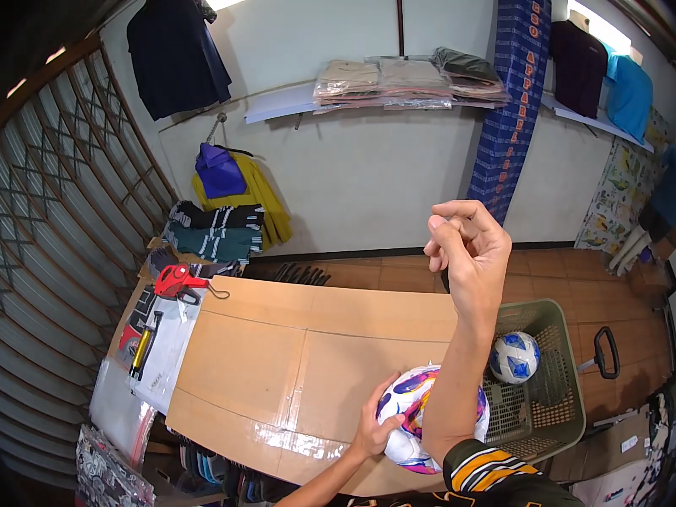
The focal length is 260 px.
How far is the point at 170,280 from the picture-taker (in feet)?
2.414

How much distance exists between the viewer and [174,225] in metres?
1.051

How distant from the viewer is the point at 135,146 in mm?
1352

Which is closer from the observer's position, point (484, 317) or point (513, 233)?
point (484, 317)

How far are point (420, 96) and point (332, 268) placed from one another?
133.9 cm

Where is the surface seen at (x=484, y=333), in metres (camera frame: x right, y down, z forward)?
(0.151, 0.082, 0.227)

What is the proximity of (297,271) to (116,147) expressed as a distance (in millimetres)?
1623

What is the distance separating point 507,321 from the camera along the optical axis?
806 mm

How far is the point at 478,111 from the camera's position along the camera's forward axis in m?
1.142

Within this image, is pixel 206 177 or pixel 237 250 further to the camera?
pixel 206 177

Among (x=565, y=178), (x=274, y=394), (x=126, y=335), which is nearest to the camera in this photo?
(x=274, y=394)

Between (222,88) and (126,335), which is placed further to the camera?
(222,88)

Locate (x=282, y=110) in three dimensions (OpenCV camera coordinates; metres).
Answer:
(-0.257, -0.659, 1.047)

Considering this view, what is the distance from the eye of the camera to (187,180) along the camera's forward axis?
158.5 centimetres

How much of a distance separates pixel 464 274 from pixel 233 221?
3.329 ft

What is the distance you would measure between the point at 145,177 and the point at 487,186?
2.284 metres

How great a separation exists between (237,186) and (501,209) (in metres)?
1.550

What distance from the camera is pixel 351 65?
1034mm

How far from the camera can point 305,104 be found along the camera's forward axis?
102.6cm

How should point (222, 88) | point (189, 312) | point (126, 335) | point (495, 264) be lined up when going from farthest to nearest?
point (222, 88) → point (126, 335) → point (189, 312) → point (495, 264)

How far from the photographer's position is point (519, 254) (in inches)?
66.67

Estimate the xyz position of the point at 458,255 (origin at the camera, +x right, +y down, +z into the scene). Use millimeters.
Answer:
(107, 1, 213)

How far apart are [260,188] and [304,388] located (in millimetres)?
1167
